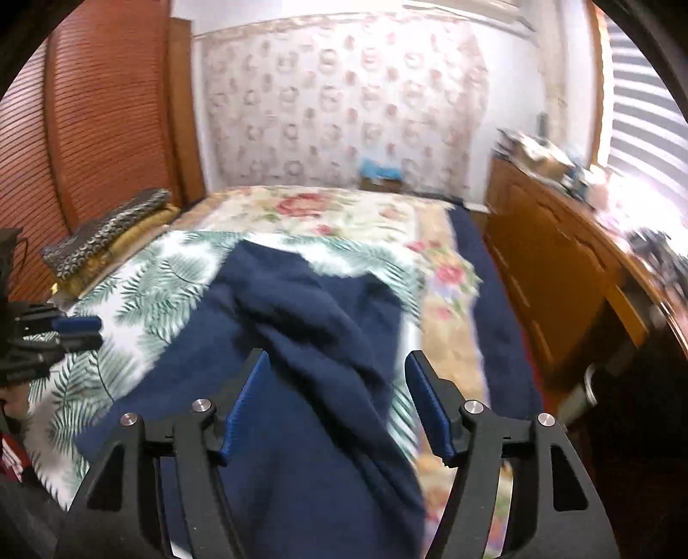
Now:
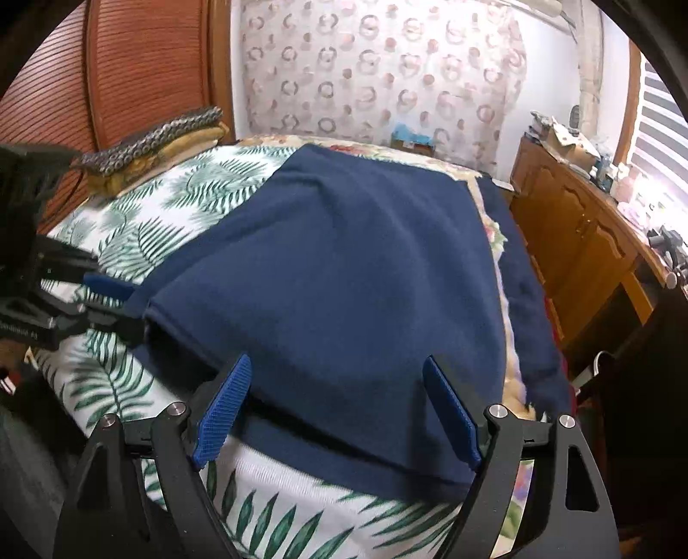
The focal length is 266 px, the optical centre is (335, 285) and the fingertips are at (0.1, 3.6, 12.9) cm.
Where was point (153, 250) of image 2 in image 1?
[110, 381]
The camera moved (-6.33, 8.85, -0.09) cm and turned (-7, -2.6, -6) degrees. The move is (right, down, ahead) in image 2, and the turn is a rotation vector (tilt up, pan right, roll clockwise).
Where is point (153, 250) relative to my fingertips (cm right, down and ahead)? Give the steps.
Same point in image 1: (110, 381)
Lens distortion: too large to triangulate
Estimated depth: about 21.8 cm
Right of the camera: about -18.2 cm
Down from the camera: about -3.4 cm
From the fingertips = (right, down, depth) - fingertips = (-18.2, -3.4, 21.8) - (0.1, 3.6, 12.9) = (-18.3, -7.0, 8.9) cm
If I closed now, would that point be between the fingertips? no
